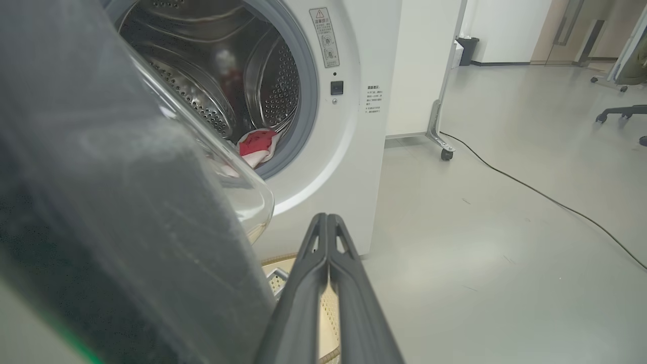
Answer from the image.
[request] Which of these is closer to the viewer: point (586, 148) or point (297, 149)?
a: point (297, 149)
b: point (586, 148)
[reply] a
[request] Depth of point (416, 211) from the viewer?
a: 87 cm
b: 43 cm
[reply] a
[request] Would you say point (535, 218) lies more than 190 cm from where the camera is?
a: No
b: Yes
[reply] a
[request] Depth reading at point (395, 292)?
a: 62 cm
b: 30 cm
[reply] a
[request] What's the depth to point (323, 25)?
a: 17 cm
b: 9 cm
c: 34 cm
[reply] c
